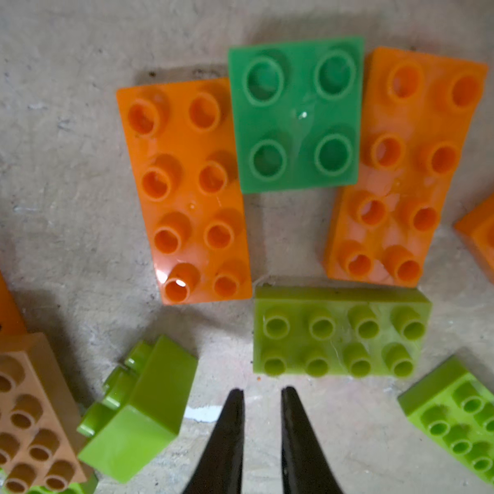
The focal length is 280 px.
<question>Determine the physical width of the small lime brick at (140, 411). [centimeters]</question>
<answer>2.8 cm</answer>
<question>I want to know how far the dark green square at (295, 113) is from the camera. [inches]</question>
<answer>2.7 in</answer>
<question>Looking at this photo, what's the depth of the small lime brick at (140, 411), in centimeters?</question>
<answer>8.5 cm</answer>
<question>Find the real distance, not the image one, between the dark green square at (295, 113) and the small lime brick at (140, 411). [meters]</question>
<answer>0.091 m</answer>
